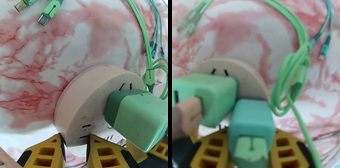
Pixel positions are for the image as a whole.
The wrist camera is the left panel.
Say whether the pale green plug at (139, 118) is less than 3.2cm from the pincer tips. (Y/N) N.
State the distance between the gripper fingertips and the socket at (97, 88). Roughly 5.2cm.
